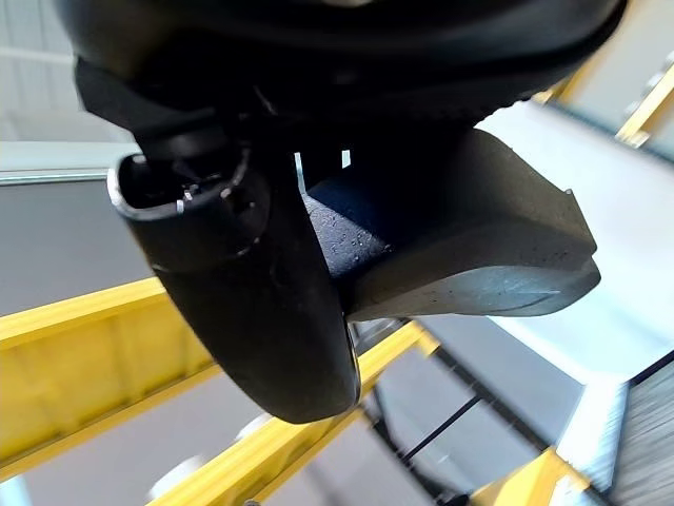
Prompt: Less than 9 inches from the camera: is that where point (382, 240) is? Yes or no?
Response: yes

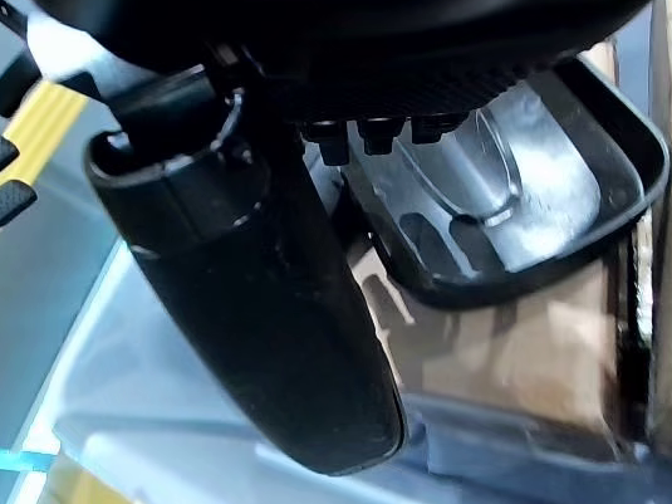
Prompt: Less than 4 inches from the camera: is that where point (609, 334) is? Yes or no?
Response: no

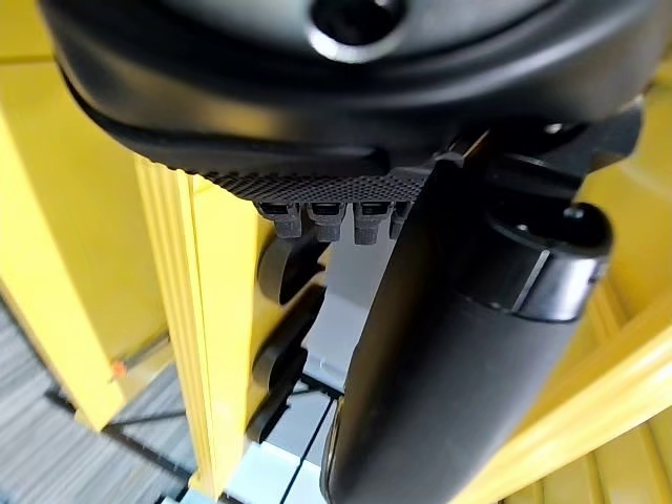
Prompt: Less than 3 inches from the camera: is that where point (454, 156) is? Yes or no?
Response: yes

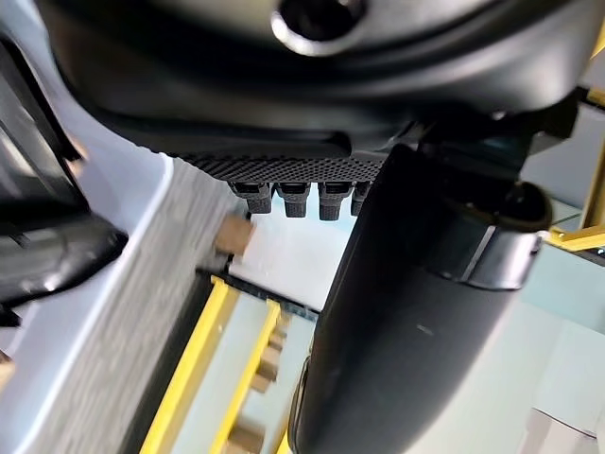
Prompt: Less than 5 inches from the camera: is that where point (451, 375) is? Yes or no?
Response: yes

